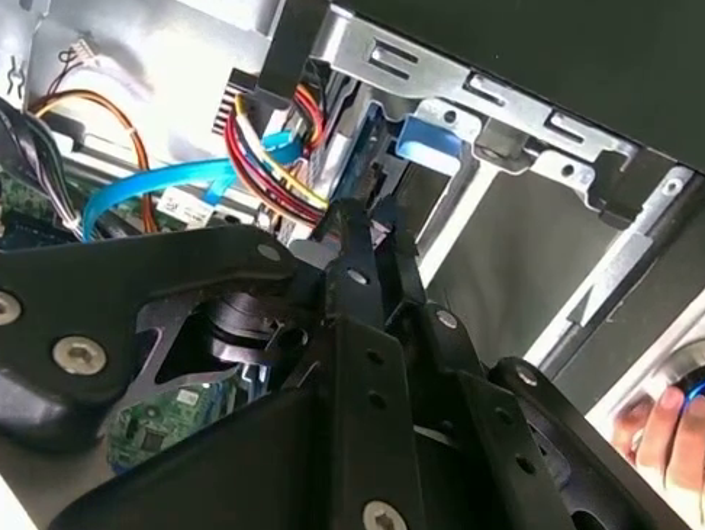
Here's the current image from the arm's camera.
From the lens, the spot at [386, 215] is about 15.8 cm away.
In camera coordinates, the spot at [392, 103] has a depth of 15.5 cm.
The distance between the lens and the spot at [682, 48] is 12.6 cm.
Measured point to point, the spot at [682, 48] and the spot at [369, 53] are 6.7 cm apart.
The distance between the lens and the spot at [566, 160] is 15.4 cm.
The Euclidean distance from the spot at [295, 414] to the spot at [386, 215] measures 8.6 cm.
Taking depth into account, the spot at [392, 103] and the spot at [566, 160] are 4.8 cm apart.
